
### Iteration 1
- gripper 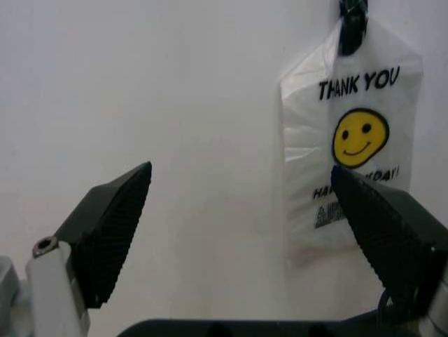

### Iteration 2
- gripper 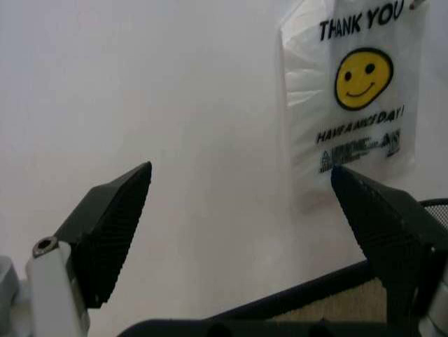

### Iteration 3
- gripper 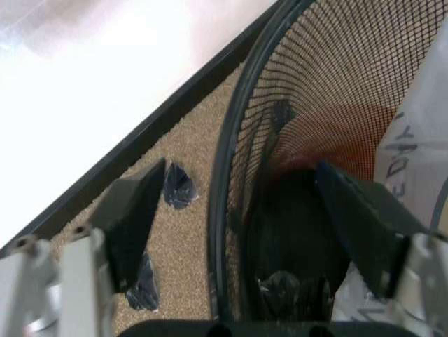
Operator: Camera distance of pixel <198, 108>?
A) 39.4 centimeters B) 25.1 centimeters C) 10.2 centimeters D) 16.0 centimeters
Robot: A
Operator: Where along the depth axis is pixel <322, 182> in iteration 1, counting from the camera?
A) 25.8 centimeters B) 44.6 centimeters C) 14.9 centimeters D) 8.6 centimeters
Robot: B
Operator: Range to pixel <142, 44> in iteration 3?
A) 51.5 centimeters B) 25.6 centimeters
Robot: B
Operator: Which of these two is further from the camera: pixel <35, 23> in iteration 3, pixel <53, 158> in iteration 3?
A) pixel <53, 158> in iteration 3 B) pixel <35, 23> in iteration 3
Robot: A
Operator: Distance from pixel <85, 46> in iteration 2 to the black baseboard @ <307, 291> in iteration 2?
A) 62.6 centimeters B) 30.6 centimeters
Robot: A
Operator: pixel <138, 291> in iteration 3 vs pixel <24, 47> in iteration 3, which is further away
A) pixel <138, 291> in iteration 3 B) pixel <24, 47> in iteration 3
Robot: A
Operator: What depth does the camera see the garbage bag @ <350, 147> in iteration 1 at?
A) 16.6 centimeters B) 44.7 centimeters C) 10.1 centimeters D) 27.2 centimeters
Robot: B
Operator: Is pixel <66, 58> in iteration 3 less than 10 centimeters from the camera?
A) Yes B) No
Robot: B
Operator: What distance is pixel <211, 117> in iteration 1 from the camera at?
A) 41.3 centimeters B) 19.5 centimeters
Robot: A
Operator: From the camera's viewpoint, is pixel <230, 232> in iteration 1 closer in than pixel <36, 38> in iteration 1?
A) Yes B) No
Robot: B
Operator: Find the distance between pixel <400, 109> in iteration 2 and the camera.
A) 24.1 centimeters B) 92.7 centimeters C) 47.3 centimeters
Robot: C
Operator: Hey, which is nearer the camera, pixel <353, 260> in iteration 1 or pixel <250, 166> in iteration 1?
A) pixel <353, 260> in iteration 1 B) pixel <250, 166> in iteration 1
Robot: B
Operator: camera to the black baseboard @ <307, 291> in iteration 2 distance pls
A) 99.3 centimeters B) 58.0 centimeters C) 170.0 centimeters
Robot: B
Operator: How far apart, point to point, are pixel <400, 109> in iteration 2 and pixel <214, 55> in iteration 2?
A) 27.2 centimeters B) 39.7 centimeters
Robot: B
